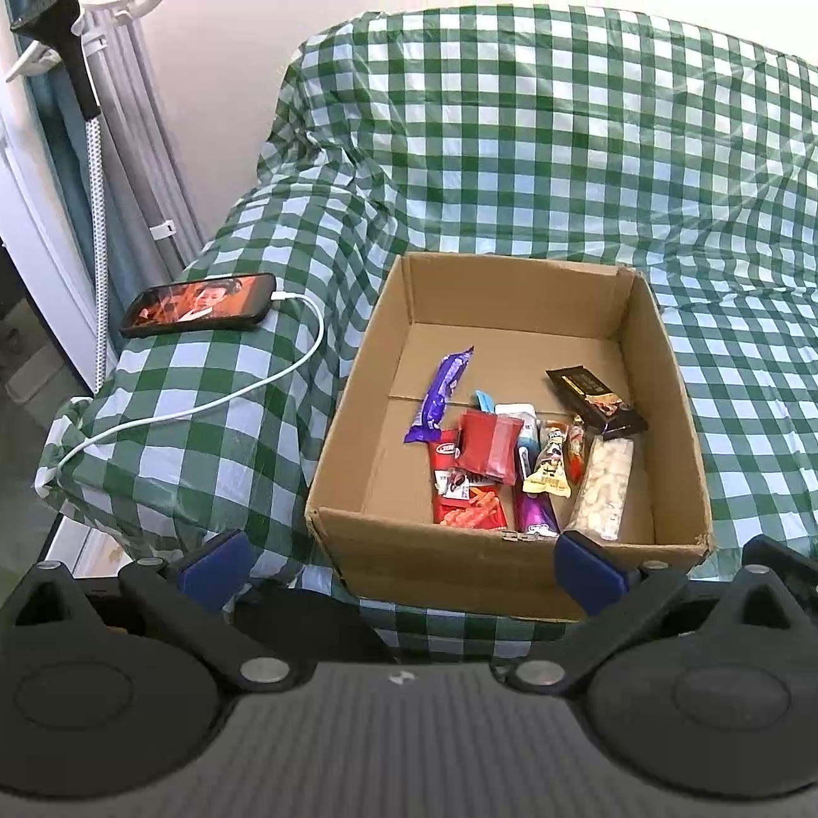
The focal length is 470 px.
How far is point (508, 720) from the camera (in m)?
0.049
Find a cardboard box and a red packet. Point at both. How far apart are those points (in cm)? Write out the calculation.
Cardboard box: at (528, 316), depth: about 54.1 cm
Red packet: at (489, 435), depth: about 41.6 cm
Offset across the image: about 15.6 cm
Depth offset = 54.1 - 41.6 = 12.5 cm
Distance = sqrt(offset across the image^2 + depth offset^2) = sqrt(15.6^2 + 12.5^2) = 20.0 cm
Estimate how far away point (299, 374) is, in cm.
43.8
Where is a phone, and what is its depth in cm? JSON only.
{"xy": [235, 302], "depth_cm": 41.2}
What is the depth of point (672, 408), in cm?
35.3
